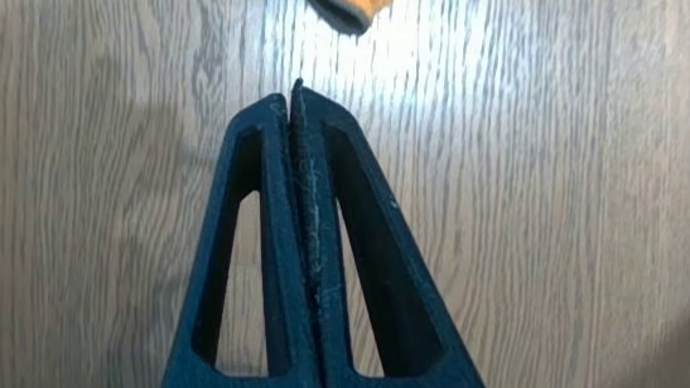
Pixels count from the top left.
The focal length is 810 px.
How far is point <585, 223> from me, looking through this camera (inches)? ~23.1 inches
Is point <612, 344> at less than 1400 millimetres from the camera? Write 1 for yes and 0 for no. 1
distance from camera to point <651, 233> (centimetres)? ~59.5 centimetres
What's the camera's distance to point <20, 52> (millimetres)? ~506 millimetres
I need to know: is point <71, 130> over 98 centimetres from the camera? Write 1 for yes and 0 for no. 0
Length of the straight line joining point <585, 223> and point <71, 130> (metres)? ~0.358 metres
